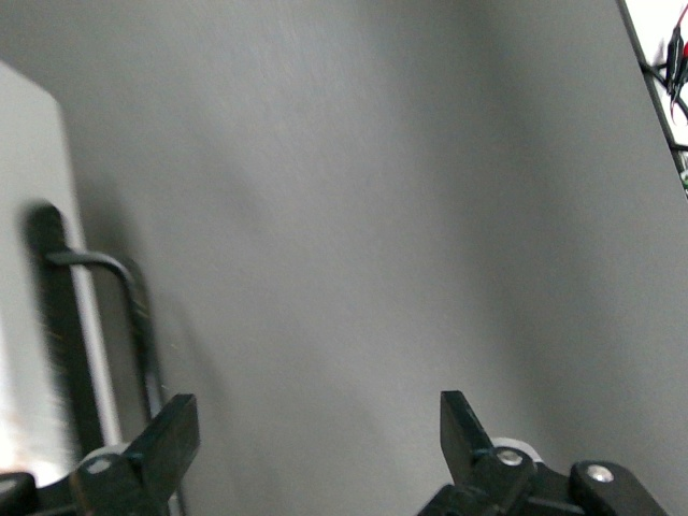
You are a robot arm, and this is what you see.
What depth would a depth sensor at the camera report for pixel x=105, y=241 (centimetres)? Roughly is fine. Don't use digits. Thirty centimetres
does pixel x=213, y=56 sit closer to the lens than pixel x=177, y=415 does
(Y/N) N
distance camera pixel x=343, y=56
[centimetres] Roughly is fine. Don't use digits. Thirty-one centimetres
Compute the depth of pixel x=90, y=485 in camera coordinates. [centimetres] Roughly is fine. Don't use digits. Ten centimetres
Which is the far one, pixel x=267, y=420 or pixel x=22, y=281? Pixel x=267, y=420
